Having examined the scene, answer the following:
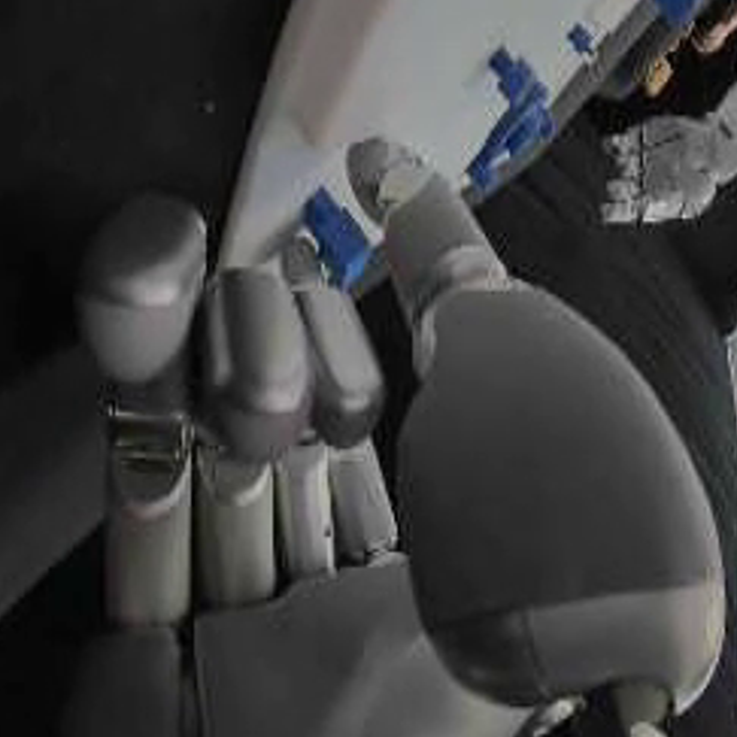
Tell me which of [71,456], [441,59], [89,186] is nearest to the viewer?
[89,186]

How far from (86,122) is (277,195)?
0.069m

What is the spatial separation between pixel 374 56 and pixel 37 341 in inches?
4.02

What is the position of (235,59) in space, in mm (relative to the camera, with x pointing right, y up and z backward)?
(-31, 55, -79)

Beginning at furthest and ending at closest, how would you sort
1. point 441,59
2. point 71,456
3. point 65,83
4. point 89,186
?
1. point 71,456
2. point 441,59
3. point 89,186
4. point 65,83

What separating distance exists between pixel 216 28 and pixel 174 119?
0.019 meters

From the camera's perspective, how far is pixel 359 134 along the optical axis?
4.14 inches

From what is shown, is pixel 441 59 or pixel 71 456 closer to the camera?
pixel 441 59

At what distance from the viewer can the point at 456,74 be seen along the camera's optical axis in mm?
120

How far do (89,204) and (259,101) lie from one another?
0.047 m

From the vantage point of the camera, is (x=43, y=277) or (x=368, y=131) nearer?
(x=43, y=277)

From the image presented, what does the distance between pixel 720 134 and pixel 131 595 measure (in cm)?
51.4

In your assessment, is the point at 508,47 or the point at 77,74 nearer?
the point at 77,74

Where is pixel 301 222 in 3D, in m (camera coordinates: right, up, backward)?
(-0.026, 0.045, -0.153)

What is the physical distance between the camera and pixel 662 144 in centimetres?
33.3

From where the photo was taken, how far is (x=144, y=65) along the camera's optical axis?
6.3cm

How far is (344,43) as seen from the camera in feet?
0.247

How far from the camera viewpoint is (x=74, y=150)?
0.063 m

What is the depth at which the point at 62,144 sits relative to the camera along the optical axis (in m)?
0.060

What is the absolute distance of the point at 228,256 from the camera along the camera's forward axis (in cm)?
13.2

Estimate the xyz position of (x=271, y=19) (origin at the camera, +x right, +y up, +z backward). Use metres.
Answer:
(-0.023, 0.063, -0.078)

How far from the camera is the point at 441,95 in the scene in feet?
0.414
